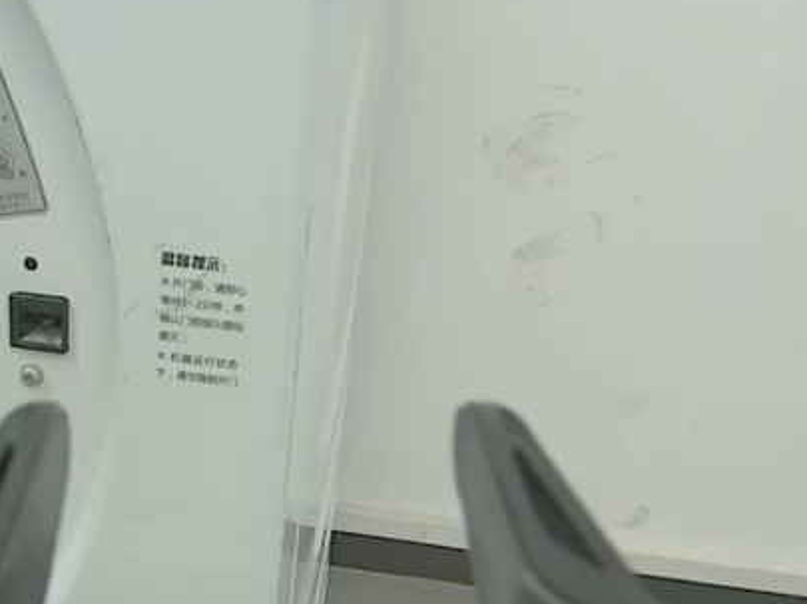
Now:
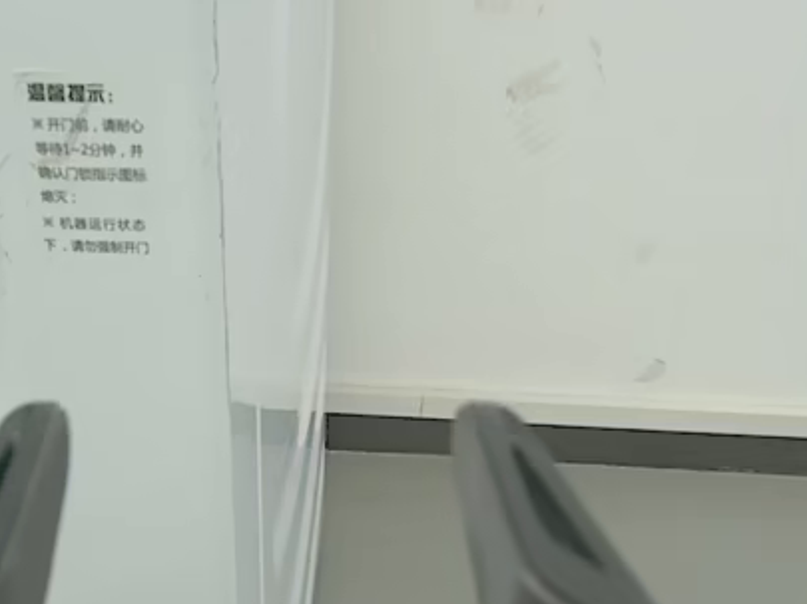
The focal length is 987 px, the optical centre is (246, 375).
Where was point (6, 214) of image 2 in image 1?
[129, 346]
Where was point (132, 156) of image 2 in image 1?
[234, 312]
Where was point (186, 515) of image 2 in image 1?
[238, 601]
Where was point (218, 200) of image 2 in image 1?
[297, 351]
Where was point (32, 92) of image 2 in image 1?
[165, 258]
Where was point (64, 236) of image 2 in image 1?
[172, 367]
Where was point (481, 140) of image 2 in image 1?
[492, 292]
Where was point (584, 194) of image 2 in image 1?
[583, 348]
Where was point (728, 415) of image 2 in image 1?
[705, 564]
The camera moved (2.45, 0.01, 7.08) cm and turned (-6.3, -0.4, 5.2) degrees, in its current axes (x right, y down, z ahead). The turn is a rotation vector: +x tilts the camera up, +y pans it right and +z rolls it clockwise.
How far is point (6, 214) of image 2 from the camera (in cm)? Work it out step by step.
In image 1: (129, 346)
Lens distortion: small
Corrected for the turn = (129, 346) rotated by (6.3, 0.4, -5.2) degrees = (128, 247)
Shift in x = 128 - 6 = 122 px
Pixels from centre = 128 - 246 = -118 px
Depth = (focal length * move right - pixels from centre * move ahead) / shift = (987 * 2.45 - (-118) * 7.08) / 122 = (2418.15 - (-835.44)) / 122 = 3253.59 / 122 = 26.7 cm
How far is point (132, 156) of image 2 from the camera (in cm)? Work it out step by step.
In image 1: (234, 312)
Lens distortion: small
Corrected for the turn = (234, 312) rotated by (6.3, 0.4, -5.2) degrees = (230, 203)
Shift in x = 230 - 132 = 98 px
Pixels from centre = 230 - 246 = -16 px
Depth = (focal length * move right - pixels from centre * move ahead) / shift = (987 * 2.45 - (-16) * 7.08) / 98 = (2418.15 - (-113.28)) / 98 = 2531.43 / 98 = 25.8 cm
